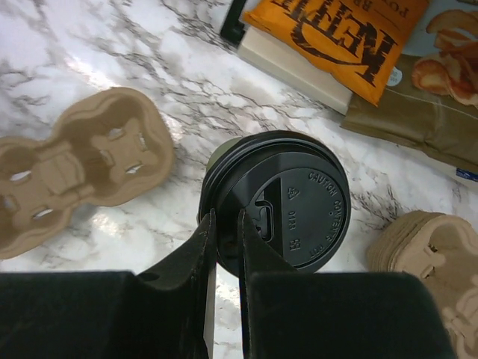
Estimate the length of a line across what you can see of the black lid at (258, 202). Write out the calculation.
Physical size ≈ 8.1 cm
Edge pixels: (200, 205), (350, 199)
Apparent size = sqrt((350 - 200)^2 + (205 - 199)^2) = 150 px
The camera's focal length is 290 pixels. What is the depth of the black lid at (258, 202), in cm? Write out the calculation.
Depth = focal length * physical size / apparent size = 290 * 8.1 / 150 = 15.7 cm
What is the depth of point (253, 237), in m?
0.107
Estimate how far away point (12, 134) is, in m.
0.308
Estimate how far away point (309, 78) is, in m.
0.327
